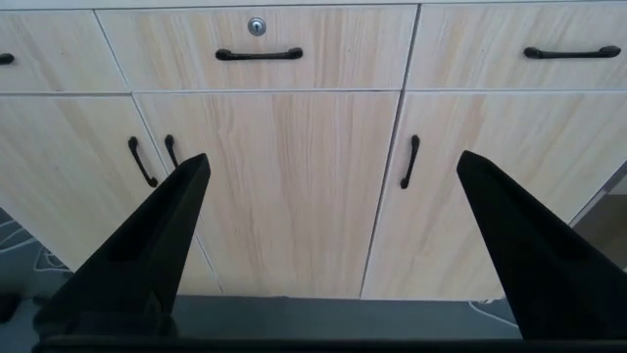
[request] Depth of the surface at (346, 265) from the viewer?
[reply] Depth: 87.8 centimeters.
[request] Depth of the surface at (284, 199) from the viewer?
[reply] Depth: 66.5 centimeters.
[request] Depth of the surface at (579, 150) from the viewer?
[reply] Depth: 56.3 centimeters.
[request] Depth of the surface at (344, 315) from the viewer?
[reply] Depth: 100.8 centimeters.
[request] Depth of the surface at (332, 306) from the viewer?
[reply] Depth: 102.7 centimeters.
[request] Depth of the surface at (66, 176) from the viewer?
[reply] Depth: 62.7 centimeters.
